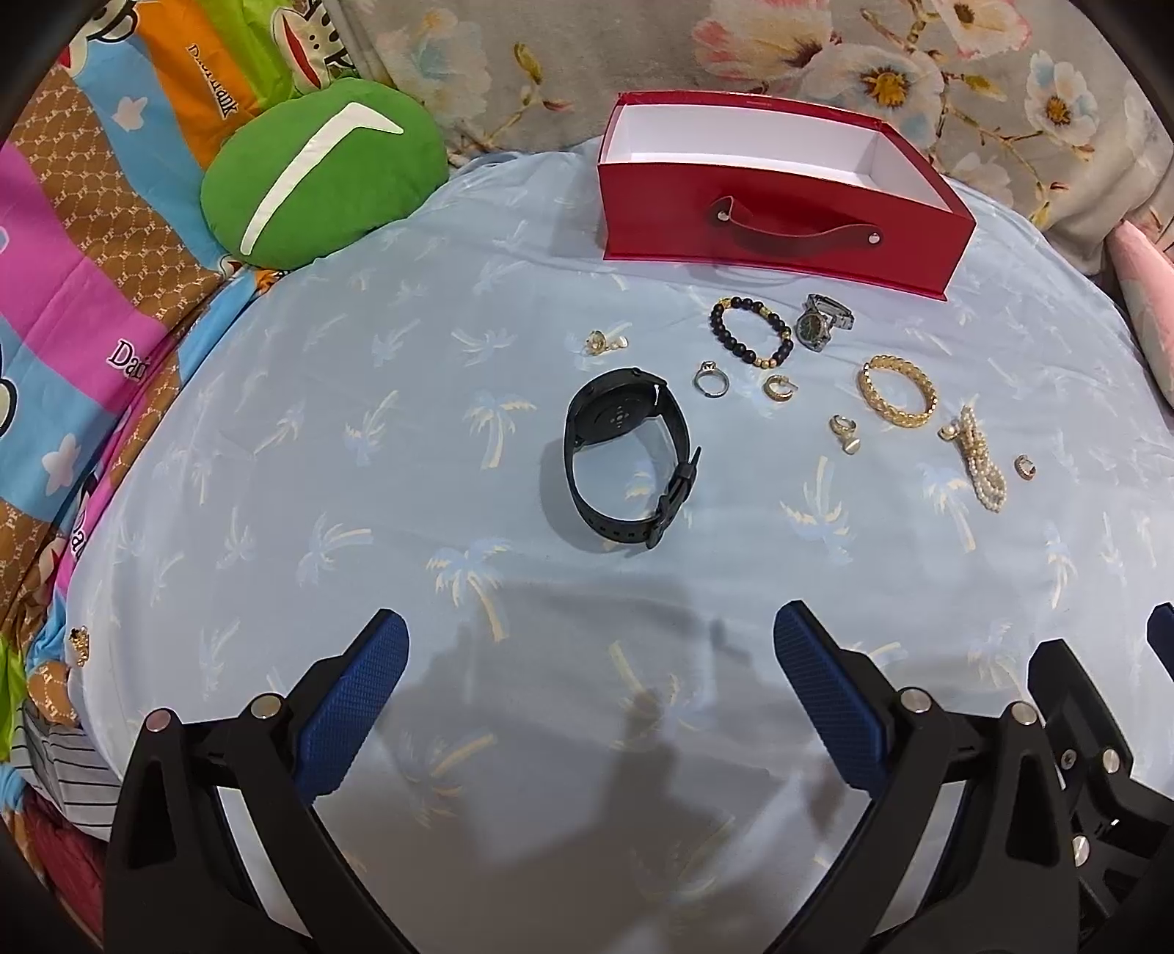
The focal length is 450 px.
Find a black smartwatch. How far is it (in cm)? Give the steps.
Location: (617, 402)
Endpoints: (612, 540), (646, 372)
Span in the image = sqrt((646 - 612)^2 + (540 - 372)^2) = 171 px
Actual span ≈ 7.9 cm
Distance from the camera = focal length * actual span / span in the image = 450 * 7.9 / 171 = 20.8 cm
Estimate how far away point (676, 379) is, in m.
0.261
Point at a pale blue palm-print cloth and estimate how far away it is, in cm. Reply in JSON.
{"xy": [593, 763], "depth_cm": 15.0}
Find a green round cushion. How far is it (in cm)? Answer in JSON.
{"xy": [344, 160], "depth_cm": 42.4}
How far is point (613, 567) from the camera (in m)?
0.197
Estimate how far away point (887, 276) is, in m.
0.305
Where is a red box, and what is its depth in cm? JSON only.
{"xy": [703, 177], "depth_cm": 27.2}
